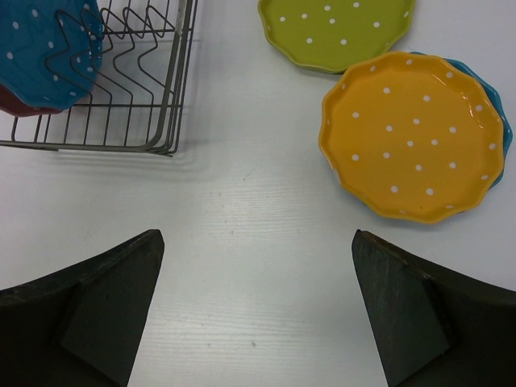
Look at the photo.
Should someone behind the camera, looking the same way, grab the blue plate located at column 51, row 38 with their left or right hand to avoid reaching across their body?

Left.

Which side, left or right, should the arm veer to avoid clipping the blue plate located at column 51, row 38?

Right.

